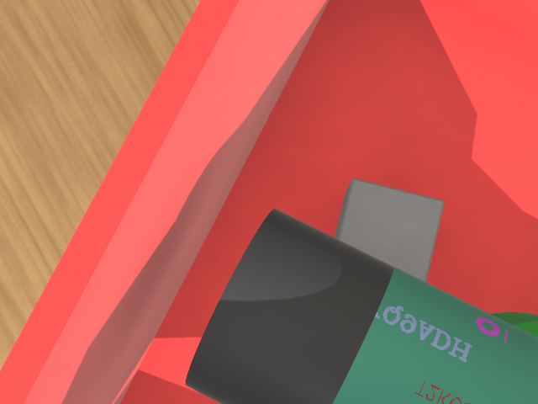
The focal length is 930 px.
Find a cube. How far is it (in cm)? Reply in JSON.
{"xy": [391, 225], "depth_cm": 34.2}
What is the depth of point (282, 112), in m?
0.385
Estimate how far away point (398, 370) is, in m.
0.251
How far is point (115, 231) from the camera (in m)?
0.209
